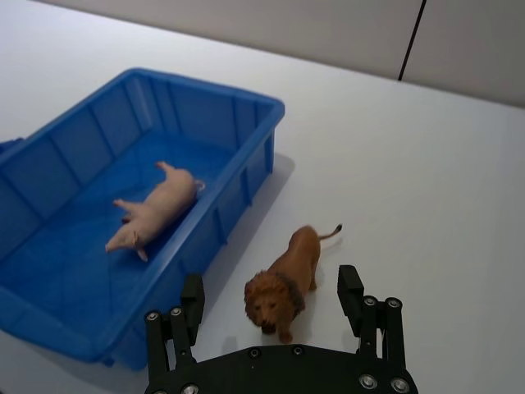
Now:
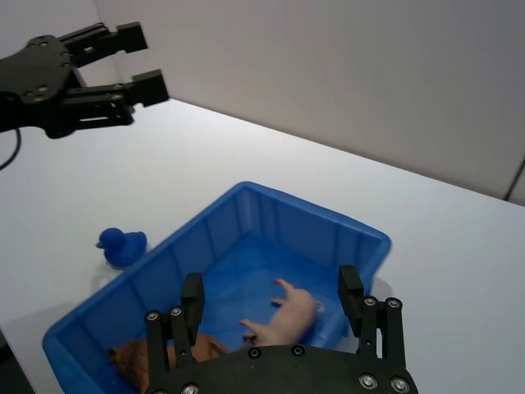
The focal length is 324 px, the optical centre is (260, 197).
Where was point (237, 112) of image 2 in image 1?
[131, 16]
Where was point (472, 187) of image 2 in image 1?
[370, 72]
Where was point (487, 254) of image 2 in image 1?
[379, 125]
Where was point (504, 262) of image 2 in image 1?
[392, 129]
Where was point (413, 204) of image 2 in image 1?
[316, 90]
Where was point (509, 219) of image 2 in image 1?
[399, 95]
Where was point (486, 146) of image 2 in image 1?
[378, 25]
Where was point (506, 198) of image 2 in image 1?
[400, 78]
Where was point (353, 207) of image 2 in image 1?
hidden
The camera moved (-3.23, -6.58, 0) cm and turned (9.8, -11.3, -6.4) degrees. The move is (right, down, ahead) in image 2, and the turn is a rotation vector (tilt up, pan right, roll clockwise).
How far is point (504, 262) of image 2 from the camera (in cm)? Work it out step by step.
Same point in image 1: (392, 129)
Lens distortion: small
Corrected for the turn = (392, 129) rotated by (-9.8, 11.3, 6.4) degrees = (475, 201)
Parallax in y = 201 − 262 = -61 px
Pixels from centre = 201 − 197 = 4 px
Depth = (focal length × move down − pixels from centre × move ahead) / parallax = (324 × (-6.58) − 4 × 0) / (-61) = (-2131.92 − 0) / (-61) = -2131.92 / (-61) = 34.9 cm
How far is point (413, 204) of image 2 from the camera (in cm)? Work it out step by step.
Same point in image 1: (316, 90)
Lens distortion: small
Corrected for the turn = (316, 90) rotated by (-9.8, 11.3, 6.4) degrees = (390, 155)
Parallax in y = 155 − 204 = -49 px
Pixels from centre = 155 − 197 = -42 px
Depth = (focal length × move down − pixels from centre × move ahead) / parallax = (324 × (-6.58) − (-42) × 0) / (-49) = (-2131.92 − 0) / (-49) = -2131.92 / (-49) = 43.5 cm
